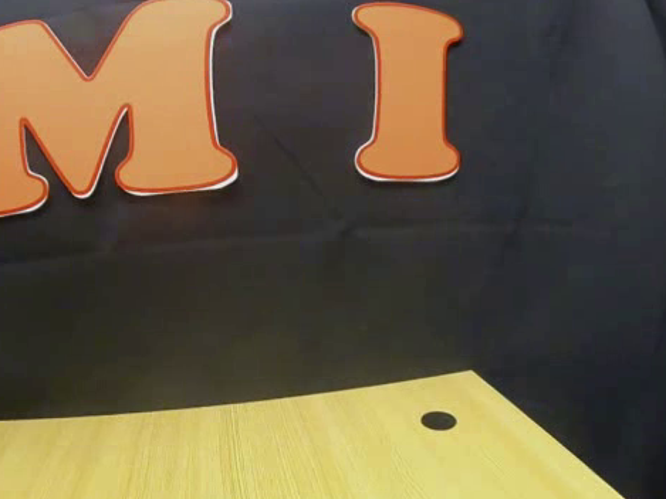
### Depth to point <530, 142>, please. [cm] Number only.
66.0

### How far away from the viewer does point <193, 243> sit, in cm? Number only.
57.5

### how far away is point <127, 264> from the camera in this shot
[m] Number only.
0.558

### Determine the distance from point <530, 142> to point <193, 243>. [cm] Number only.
53.1

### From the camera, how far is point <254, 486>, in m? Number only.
0.470

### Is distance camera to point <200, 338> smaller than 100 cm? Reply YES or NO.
YES.

